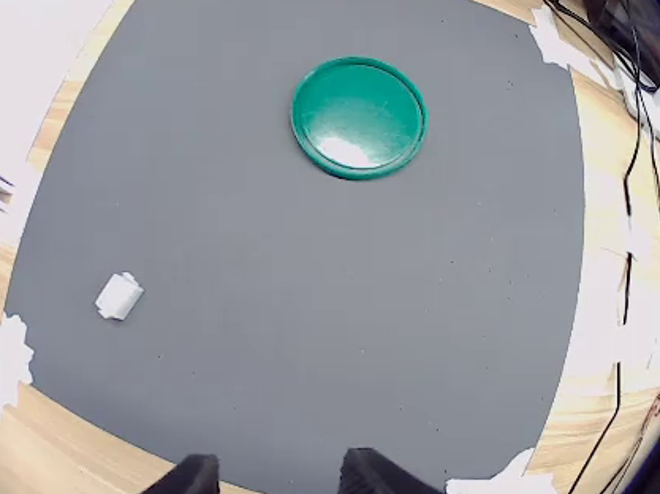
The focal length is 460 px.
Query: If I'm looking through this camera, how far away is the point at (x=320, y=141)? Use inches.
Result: 10.6
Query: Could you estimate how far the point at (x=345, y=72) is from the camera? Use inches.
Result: 11.0
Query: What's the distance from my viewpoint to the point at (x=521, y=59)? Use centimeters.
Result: 29.2
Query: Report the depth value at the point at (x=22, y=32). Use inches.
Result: 8.4
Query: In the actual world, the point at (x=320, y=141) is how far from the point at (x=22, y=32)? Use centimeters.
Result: 23.9
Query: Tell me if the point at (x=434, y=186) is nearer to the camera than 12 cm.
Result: No
